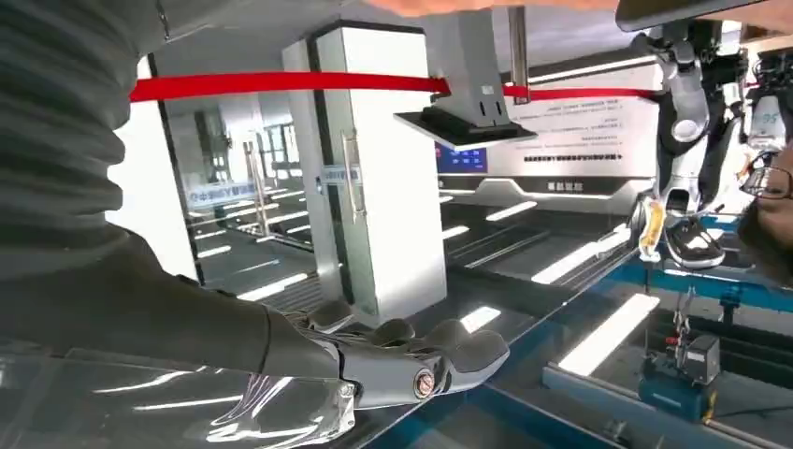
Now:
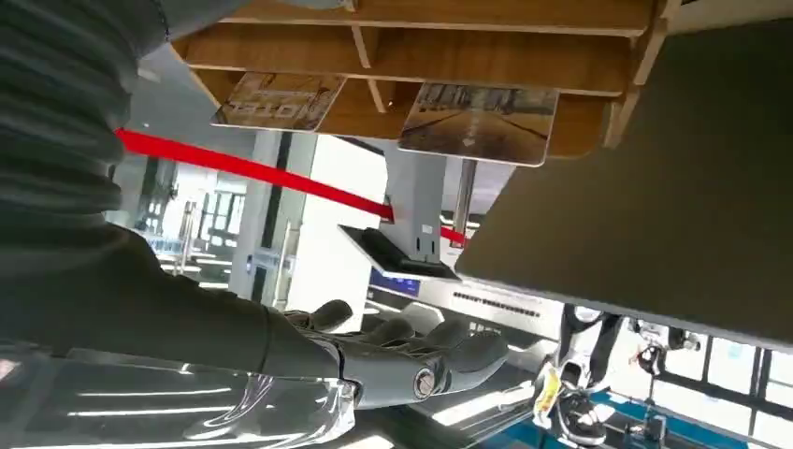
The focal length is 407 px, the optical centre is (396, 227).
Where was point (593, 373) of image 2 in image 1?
[703, 194]
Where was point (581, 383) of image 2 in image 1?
[690, 207]
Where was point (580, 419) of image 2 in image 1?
[690, 245]
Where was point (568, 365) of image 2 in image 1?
[672, 192]
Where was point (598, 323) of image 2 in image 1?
[703, 138]
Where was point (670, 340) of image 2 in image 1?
[787, 140]
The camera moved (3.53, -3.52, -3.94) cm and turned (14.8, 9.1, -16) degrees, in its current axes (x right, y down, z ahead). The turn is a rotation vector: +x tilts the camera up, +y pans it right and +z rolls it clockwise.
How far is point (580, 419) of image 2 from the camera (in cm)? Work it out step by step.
Match in image 1: (690, 245)
Lens distortion: small
With the camera's turn undone = (690, 245) rotated by (-14.8, -9.1, 16) degrees = (588, 417)
Parallax in x = 588 − 580 = 8 px, too small to triangulate
Depth ≈ 196.3 cm
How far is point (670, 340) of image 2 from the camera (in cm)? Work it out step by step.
Match in image 1: (787, 140)
Lens distortion: small
With the camera's turn undone = (787, 140) rotated by (-14.8, -9.1, 16) degrees = (676, 339)
Parallax in x = 676 − 670 = 6 px, too small to triangulate
Depth ≈ 361.9 cm
